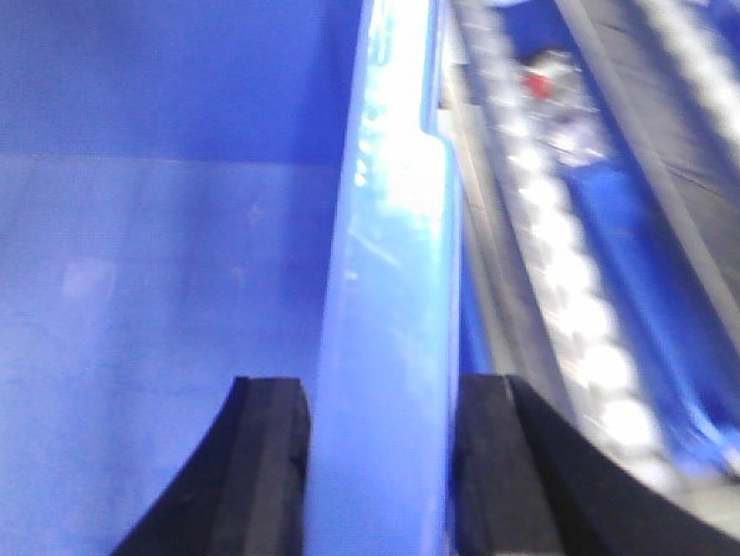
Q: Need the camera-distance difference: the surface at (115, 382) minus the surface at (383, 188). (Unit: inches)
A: About 6.4 inches
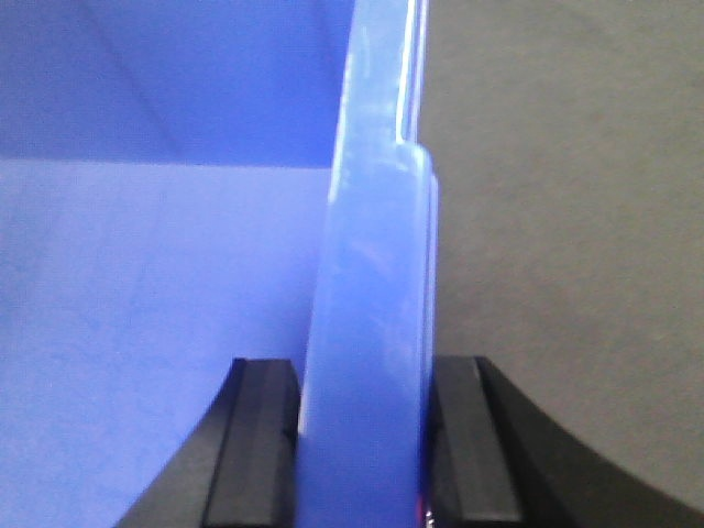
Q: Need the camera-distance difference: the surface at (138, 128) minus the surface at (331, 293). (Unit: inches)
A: About 7.6 inches
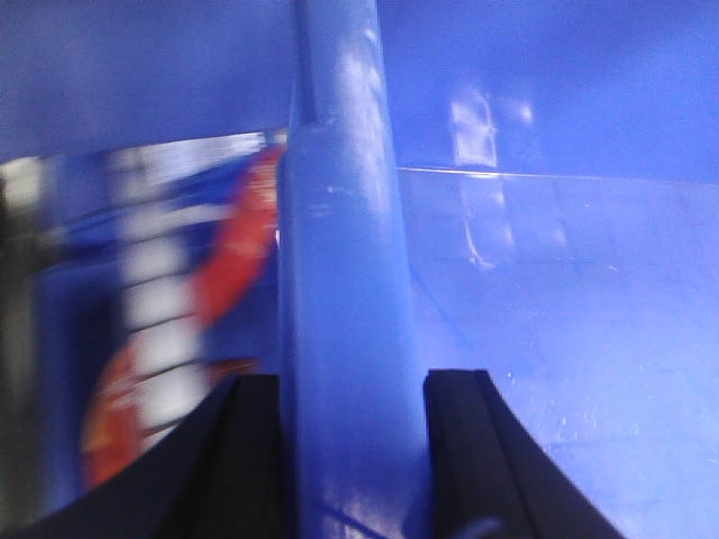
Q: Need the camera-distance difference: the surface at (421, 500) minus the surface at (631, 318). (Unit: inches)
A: About -9.0 inches
